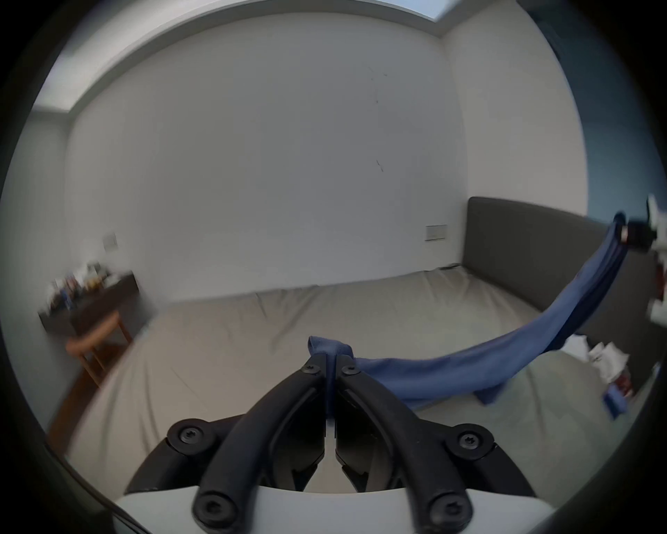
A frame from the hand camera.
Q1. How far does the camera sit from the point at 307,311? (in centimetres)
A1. 87.0 cm.

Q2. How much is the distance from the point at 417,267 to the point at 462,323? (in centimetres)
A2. 56.7 cm.

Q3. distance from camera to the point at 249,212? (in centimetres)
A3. 91.5 cm.

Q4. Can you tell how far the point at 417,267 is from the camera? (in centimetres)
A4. 119.9 cm.

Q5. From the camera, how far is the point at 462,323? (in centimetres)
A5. 68.2 cm.

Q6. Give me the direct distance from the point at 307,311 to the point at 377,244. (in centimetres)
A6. 54.2 cm.

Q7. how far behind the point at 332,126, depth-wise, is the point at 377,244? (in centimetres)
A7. 25.6 cm.

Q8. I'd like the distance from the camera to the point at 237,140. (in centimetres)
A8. 77.8 cm.

